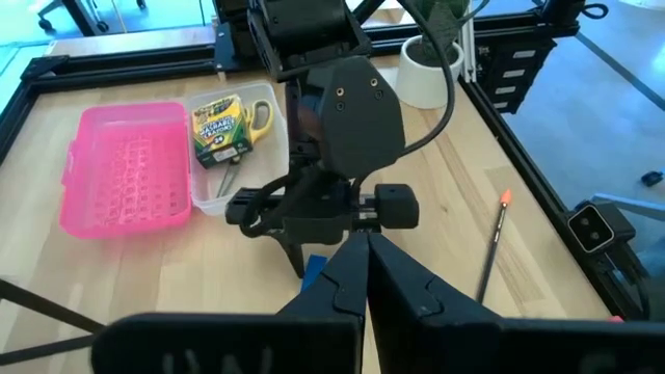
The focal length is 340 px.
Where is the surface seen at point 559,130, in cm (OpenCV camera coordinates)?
(115.0, -30.9, 171.2)

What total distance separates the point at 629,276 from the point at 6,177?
2.539ft

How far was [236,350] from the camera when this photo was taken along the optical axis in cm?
3.5

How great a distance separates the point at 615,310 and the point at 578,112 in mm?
1849

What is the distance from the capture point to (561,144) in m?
1.650

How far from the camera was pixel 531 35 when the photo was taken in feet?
2.174

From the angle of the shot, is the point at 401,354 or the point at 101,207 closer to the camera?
the point at 401,354

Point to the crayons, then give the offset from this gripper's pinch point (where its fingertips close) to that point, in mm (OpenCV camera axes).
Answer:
(219, 128), offset (-171, -105, 357)

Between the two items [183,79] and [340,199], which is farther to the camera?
[183,79]

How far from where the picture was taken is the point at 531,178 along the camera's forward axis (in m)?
0.453

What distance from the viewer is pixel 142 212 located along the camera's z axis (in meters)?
0.421

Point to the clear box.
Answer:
(272, 104)

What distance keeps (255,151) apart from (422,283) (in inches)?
17.54

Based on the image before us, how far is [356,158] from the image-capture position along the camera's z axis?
8.58 inches

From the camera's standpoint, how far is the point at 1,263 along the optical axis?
381 mm

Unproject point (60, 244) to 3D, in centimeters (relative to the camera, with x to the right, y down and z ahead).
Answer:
(-32.7, 6.4, 39.5)

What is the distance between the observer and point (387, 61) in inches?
24.71

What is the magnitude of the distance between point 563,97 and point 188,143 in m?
2.098

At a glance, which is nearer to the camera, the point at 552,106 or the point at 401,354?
the point at 401,354
